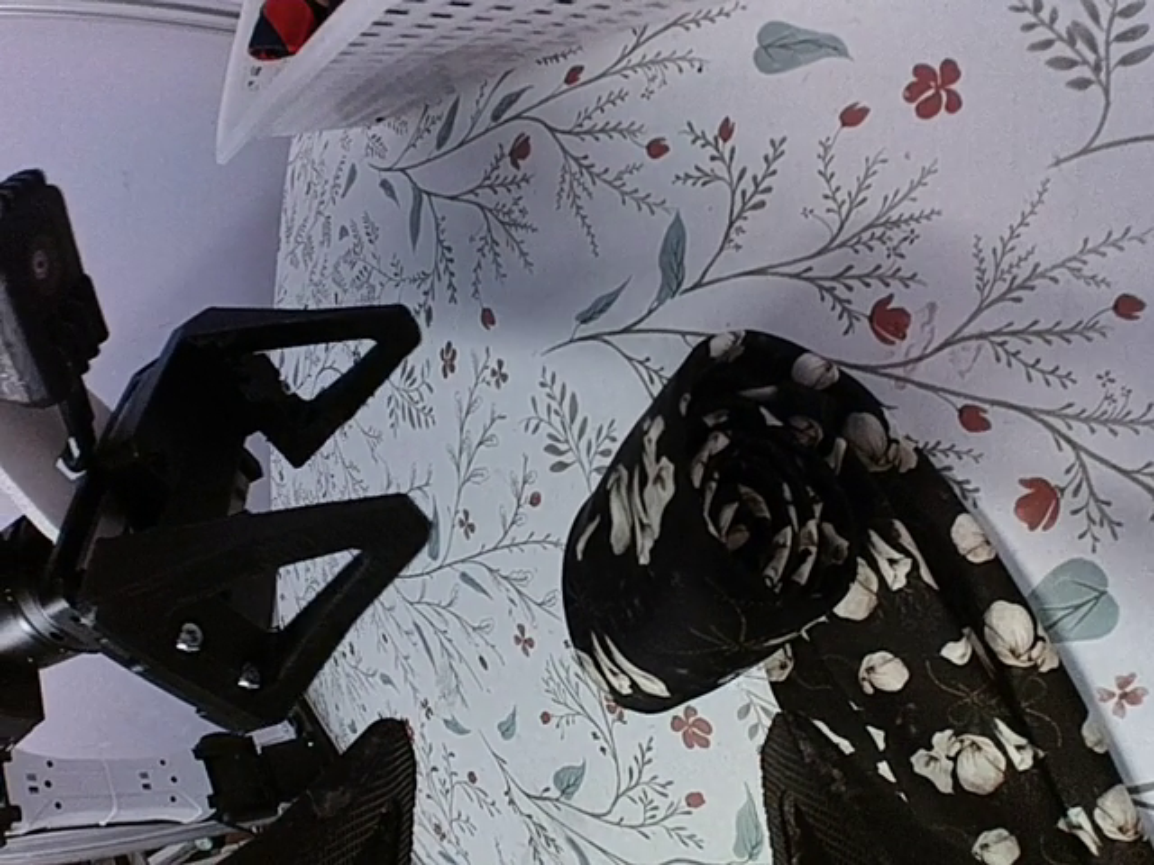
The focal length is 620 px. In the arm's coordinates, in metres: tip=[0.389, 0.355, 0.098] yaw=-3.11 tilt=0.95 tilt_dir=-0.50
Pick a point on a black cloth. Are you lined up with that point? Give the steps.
Black cloth: at (763, 527)
Going straight down, the gripper lands at: (710, 686)
Gap right in the picture ~ -0.006 m, ignoring height (the point only appears right of the landing spot because of the viewpoint)
Gap up in the picture ~ 0.028 m
Picture right, in the arm's axes = (cos(yaw), sin(yaw)) = (cos(-3.11), sin(-3.11)) = (-1.000, -0.032)
Picture up, in the arm's axes = (-sin(yaw), cos(yaw)) = (0.032, -1.000)
Move = gap right * picture right + gap up * picture up = -0.006 * (-1.000, -0.032) + 0.028 * (0.032, -1.000) = (0.007, -0.028) m
Goal = tip + move = (0.389, 0.355) + (0.007, -0.028) = (0.396, 0.327) m
Length of the move = sqrt(0.007**2 + (-0.028)**2) = 0.029 m
Lined up (within 0.02 m)? 0.029 >= 0.02, so no
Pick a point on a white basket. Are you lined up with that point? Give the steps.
White basket: at (386, 54)
Going straight down, the gripper lands at: (710, 686)
Gap right in the picture ~ -0.105 m
Gap up in the picture ~ 0.179 m
Picture right, in the arm's axes = (cos(yaw), sin(yaw)) = (cos(-3.11), sin(-3.11)) = (-1.000, -0.032)
Picture up, in the arm's axes = (-sin(yaw), cos(yaw)) = (0.032, -1.000)
Move = gap right * picture right + gap up * picture up = -0.105 * (-1.000, -0.032) + 0.179 * (0.032, -1.000) = (0.111, -0.176) m
Goal = tip + move = (0.389, 0.355) + (0.111, -0.176) = (0.500, 0.179) m
Length of the move = sqrt(0.111**2 + (-0.176)**2) = 0.208 m
Lined up (within 0.02 m)? 0.208 >= 0.02, so no
